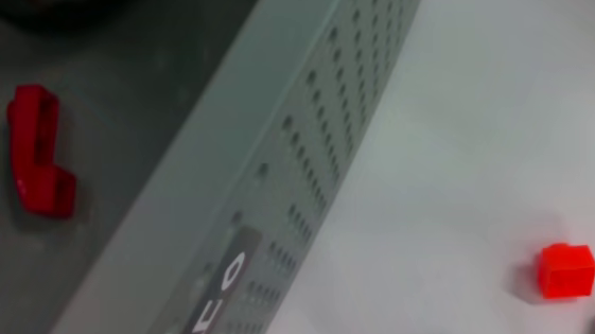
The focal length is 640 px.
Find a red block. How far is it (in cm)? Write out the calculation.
Location: (37, 150)
Edges: (23, 84), (53, 217)
Size in pixels = √((53 - 23)² + (217 - 84)²) = 136 px
Physical size ≈ 4.9 cm
Distance = focal length × physical size / size in pixels = 640 × 4.9 / 136 = 23.1 cm
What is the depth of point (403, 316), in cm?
22.3
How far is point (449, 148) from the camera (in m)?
0.240
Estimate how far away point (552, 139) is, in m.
0.239
